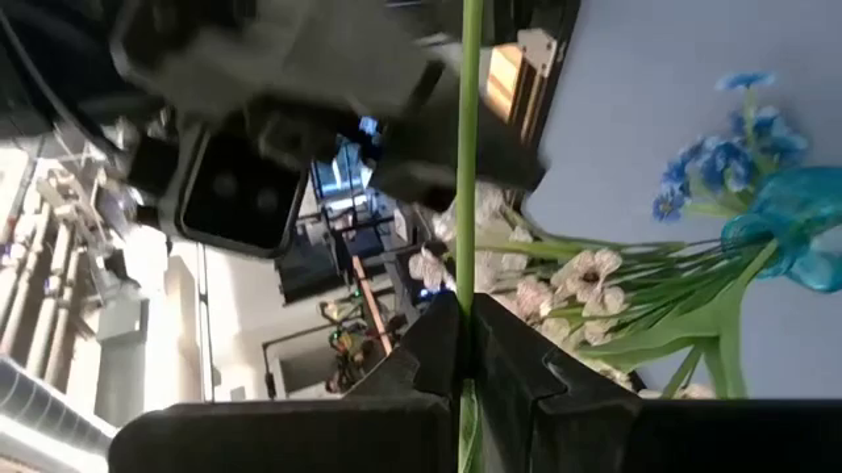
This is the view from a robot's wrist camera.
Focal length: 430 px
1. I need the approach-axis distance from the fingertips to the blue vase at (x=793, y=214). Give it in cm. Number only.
17.0
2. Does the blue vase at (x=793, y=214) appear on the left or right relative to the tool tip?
right
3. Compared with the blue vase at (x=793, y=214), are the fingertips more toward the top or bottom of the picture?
bottom
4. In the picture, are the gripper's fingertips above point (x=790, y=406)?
yes
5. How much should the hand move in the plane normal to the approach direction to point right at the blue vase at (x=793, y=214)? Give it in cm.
23.1 right and 2.3 down
